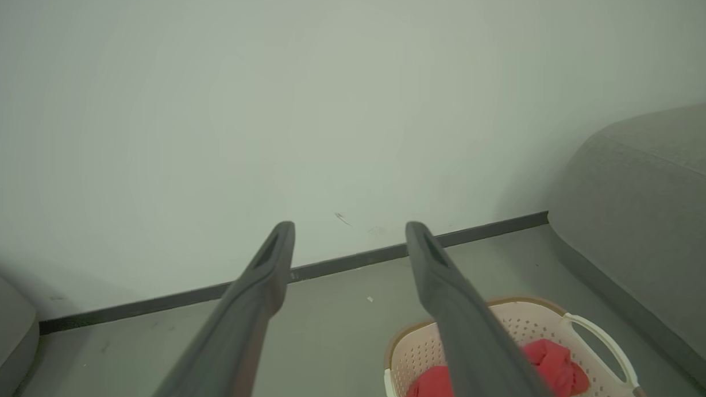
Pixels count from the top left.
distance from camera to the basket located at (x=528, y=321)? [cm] Roughly 43.8 cm.
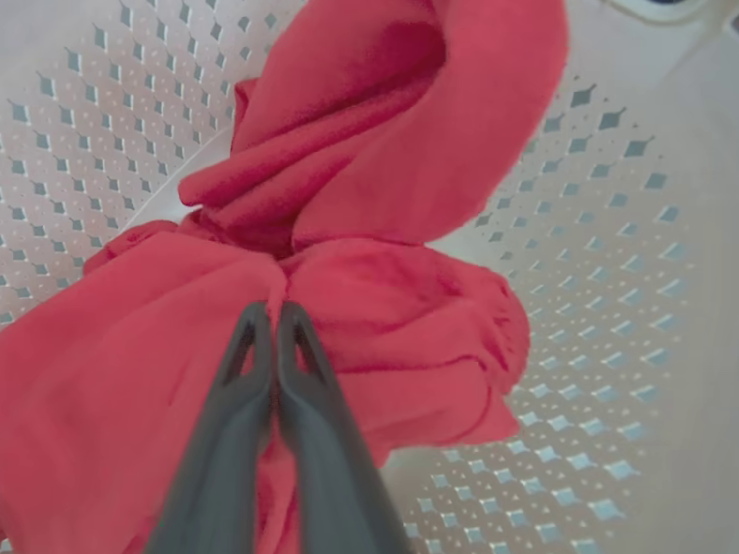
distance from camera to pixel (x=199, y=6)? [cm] Roughly 16.0 cm.
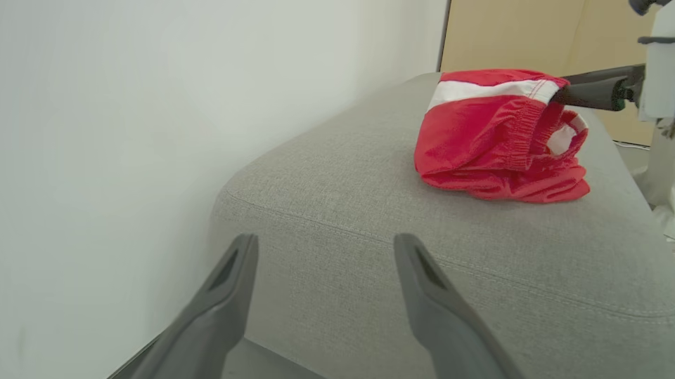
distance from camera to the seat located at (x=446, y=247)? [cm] Roughly 32.6 cm.
